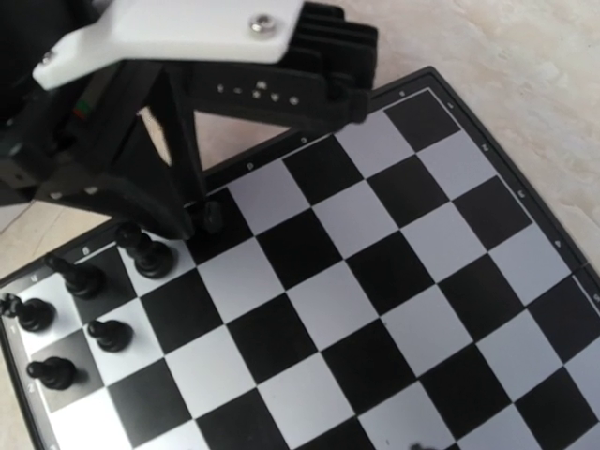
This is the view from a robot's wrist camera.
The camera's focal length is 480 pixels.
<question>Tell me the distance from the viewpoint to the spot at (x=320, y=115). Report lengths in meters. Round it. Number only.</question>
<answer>0.12</answer>
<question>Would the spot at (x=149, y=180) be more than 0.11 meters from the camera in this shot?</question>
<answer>yes</answer>
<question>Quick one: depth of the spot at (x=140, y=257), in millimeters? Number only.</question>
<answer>204</answer>
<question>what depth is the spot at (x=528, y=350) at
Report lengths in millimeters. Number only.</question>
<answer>204</answer>
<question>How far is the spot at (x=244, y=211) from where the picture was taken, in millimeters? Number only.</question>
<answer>236</answer>
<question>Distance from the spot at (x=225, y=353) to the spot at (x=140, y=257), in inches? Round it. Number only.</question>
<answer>2</answer>
